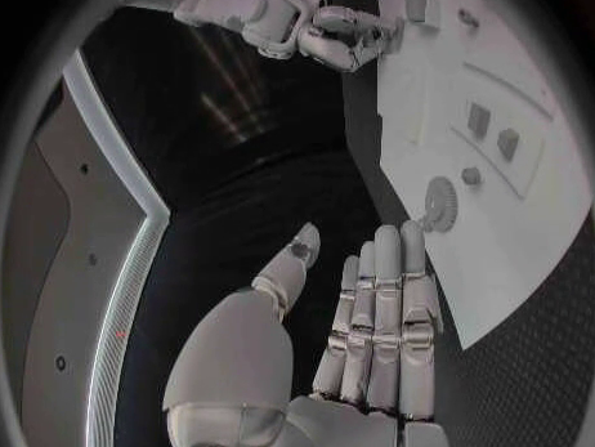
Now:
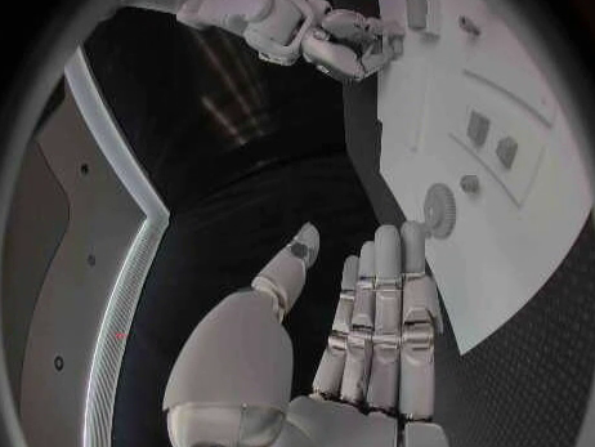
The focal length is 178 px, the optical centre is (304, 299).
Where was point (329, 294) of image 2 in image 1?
[329, 293]
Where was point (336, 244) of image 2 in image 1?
[337, 242]
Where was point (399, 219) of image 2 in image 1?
[400, 215]
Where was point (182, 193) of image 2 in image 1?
[182, 192]
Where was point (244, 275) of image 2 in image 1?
[244, 273]
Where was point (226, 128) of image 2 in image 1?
[225, 125]
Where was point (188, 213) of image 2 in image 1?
[188, 211]
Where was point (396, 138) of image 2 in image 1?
[396, 132]
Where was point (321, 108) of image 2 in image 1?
[320, 105]
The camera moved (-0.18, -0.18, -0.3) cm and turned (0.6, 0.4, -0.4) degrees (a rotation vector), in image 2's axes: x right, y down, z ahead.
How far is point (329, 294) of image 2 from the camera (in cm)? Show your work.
Match in image 1: (329, 293)
Lens distortion: small
Corrected for the turn = (329, 293) rotated by (-0.6, -0.4, 0.4) degrees = (328, 295)
Shift in x = 328 - 329 = -1 px, too small to triangulate
Depth by eye ≈ 58.3 cm
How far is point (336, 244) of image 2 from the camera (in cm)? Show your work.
Match in image 1: (337, 242)
Lens distortion: too large to triangulate
Depth by eye ≈ 62.6 cm
